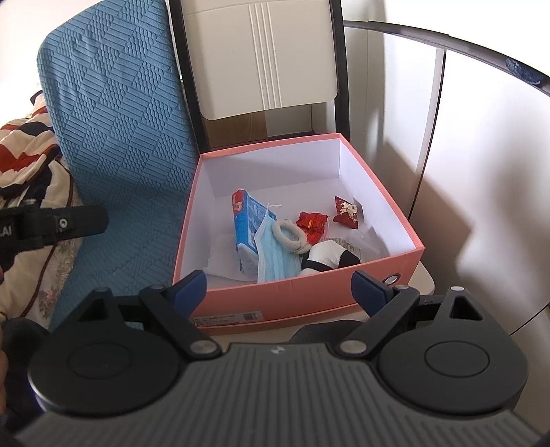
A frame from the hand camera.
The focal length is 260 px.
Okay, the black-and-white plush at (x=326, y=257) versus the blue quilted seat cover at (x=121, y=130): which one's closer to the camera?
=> Looks like the black-and-white plush.
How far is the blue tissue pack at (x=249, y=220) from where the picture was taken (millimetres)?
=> Roughly 404 mm.
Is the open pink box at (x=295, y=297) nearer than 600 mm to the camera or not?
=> Yes.
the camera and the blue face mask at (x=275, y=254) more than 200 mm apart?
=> Yes.
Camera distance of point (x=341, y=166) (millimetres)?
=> The camera is 565 mm from point (x=341, y=166).
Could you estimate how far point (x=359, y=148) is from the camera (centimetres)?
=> Roughly 83.6 cm from the viewpoint.
